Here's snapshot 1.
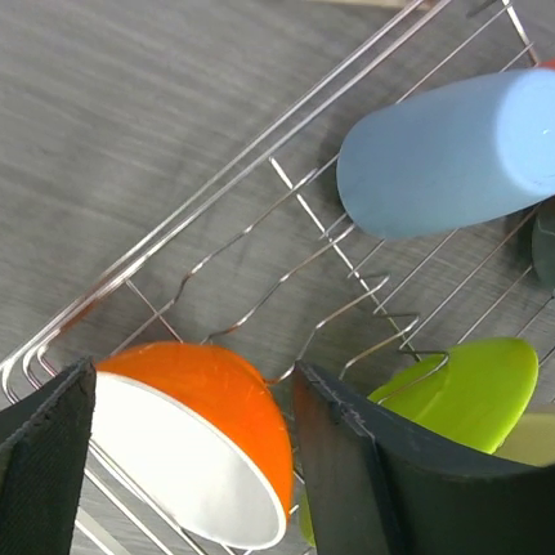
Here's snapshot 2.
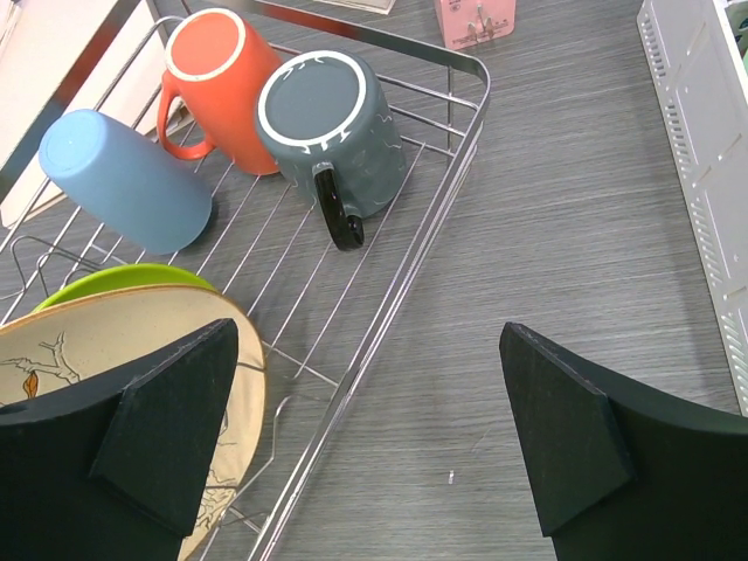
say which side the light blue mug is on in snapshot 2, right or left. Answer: Left.
